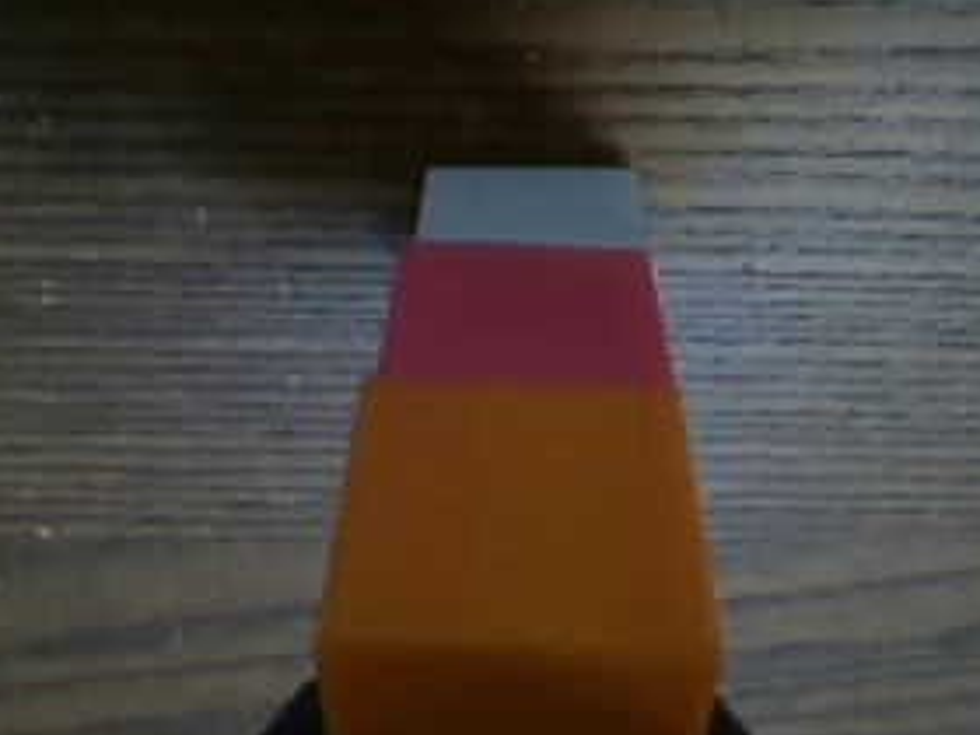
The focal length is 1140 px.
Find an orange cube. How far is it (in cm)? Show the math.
Location: (512, 631)
Edge pixels: (324, 612), (715, 625)
Size in pixels = √((715 − 324)² + (625 − 612)²) = 391 px
Real size ≈ 2.6 cm
Depth = focal length × real size ÷ size in pixels = 1140 × 2.6 ÷ 391 = 7.6 cm
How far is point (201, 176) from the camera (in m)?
0.14
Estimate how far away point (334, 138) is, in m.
0.14
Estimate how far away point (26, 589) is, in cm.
17.7
